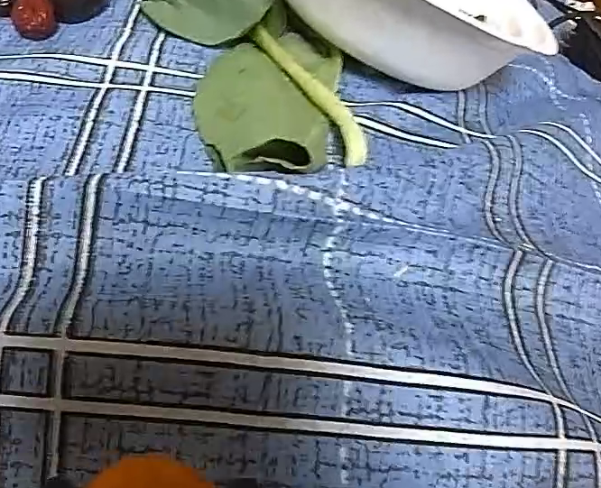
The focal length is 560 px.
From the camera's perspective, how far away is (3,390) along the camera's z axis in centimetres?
11.5

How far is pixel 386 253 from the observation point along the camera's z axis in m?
0.174

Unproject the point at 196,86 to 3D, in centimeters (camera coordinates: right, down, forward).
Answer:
(-3.8, -6.3, 21.1)

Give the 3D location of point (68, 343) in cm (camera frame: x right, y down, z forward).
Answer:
(-5.6, 2.3, 12.5)

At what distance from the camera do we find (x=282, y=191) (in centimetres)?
16.5

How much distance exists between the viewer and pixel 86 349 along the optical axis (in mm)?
125

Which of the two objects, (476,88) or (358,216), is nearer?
(358,216)

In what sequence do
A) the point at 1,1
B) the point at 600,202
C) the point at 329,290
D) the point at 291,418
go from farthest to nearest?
the point at 600,202
the point at 1,1
the point at 329,290
the point at 291,418

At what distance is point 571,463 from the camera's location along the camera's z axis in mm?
145

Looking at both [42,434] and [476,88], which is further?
[476,88]

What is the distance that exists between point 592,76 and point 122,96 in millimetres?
331

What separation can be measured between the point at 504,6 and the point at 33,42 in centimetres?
22.9

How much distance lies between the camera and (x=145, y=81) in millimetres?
206

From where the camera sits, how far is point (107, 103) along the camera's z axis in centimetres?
19.3

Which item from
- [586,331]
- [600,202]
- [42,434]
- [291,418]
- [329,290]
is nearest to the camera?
[42,434]

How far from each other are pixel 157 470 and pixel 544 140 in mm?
240

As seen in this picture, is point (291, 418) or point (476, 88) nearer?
point (291, 418)

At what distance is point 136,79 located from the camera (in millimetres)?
206

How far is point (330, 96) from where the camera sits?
0.689 ft

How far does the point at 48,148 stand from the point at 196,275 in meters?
0.072

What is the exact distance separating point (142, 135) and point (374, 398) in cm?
11.4

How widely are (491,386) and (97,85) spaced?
0.172 m

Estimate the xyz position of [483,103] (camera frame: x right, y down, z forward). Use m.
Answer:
(0.092, -0.070, 0.258)
